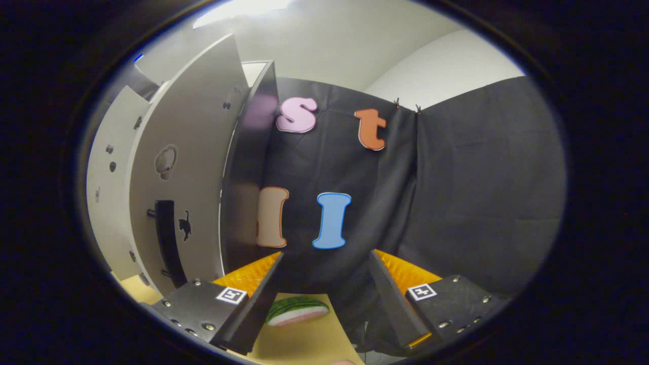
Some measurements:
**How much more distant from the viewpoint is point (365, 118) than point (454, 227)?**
25.1 cm behind.

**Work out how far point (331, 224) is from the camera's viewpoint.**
Estimated at 76.3 cm.

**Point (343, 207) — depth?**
About 77.3 cm.

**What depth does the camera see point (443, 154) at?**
It's about 67.8 cm away.

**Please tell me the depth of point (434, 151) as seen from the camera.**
The camera is 73.7 cm from point (434, 151).

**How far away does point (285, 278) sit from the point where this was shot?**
Close to 70.6 cm.

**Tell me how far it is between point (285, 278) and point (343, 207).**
I get 52.1 cm.

